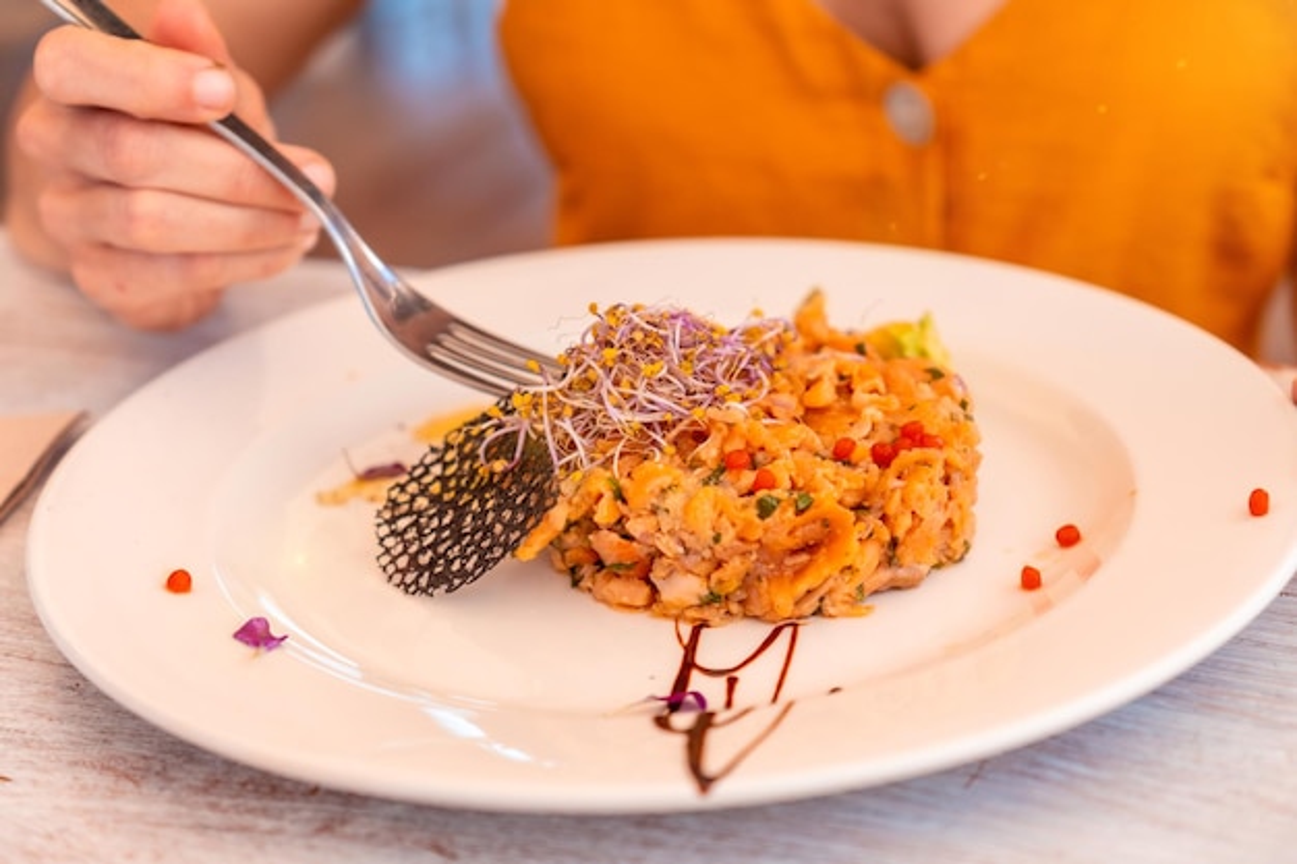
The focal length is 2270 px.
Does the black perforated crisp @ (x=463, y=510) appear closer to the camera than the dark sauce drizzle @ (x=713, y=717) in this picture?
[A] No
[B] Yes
A
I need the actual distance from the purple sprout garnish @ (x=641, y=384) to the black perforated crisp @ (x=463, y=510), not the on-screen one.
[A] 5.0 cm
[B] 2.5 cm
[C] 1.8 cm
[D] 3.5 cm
A
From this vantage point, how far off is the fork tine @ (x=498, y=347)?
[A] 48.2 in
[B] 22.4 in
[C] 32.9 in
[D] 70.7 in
B
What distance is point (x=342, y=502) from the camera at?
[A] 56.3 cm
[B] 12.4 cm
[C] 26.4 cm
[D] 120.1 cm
A
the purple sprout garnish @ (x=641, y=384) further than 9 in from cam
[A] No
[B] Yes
B
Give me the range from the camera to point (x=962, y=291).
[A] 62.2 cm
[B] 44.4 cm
A
